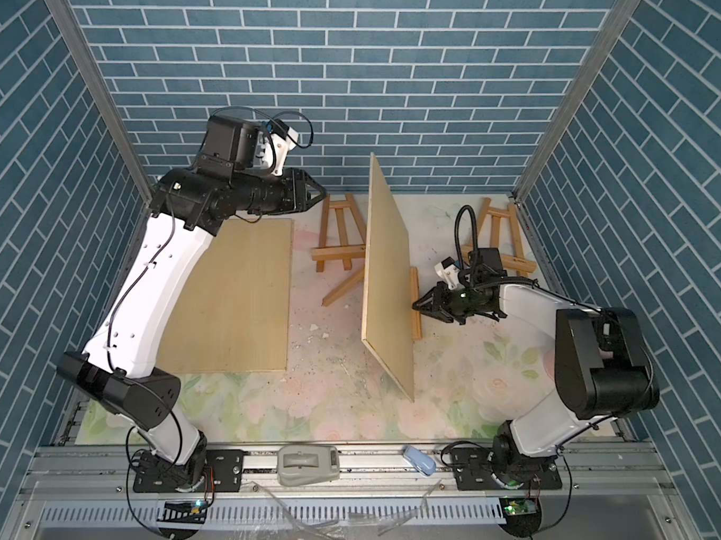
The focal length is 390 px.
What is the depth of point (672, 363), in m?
0.73
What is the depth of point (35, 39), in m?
0.77
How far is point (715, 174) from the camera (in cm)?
65.3
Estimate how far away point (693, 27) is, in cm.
69.3
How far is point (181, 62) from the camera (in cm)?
93.7
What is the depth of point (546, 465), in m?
0.69
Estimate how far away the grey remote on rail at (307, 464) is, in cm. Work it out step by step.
Opposite edges: (307, 444), (307, 484)
Real size ≈ 7.4 cm
Size in pixels = 484 - 444 = 40 px
Distance from the camera = focal length × real size / size in pixels = 390 × 7.4 / 40 = 72.2 cm
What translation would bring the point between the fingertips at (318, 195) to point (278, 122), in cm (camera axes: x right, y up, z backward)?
-6.4, 10.9, 6.3
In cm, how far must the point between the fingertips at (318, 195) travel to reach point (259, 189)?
14.4
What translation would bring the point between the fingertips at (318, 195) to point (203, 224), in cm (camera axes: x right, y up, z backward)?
-13.4, -5.2, 21.8
